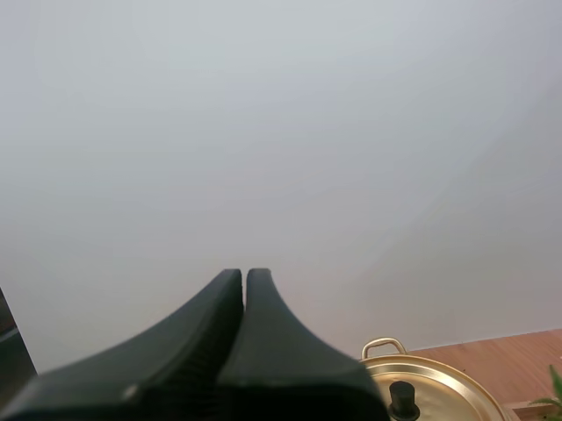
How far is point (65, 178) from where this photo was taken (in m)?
0.48

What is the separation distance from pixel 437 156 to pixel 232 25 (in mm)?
323

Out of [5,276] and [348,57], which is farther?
[5,276]

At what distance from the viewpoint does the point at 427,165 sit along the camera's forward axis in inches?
18.35

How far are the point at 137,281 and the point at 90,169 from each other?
0.18m

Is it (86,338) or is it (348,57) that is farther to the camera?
(86,338)

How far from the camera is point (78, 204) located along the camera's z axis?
0.49 meters

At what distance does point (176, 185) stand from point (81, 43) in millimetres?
222

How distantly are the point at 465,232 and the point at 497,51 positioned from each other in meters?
0.24

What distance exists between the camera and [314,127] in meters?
0.46

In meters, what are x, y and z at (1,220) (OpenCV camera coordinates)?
(-0.421, 0.016, 0.498)

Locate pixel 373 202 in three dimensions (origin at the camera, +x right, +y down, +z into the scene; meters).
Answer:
(0.121, -0.010, 0.479)

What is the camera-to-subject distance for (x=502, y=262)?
1.595 ft

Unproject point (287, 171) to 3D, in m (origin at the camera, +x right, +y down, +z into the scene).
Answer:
(0.001, -0.053, 0.474)

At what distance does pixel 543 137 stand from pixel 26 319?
802mm

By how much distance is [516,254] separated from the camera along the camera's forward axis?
1.584ft

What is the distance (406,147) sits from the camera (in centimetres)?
46.3

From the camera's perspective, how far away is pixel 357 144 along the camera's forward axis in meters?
0.47

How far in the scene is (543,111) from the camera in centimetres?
44.6

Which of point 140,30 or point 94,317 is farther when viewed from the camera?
point 94,317

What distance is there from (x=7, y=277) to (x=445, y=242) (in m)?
0.66
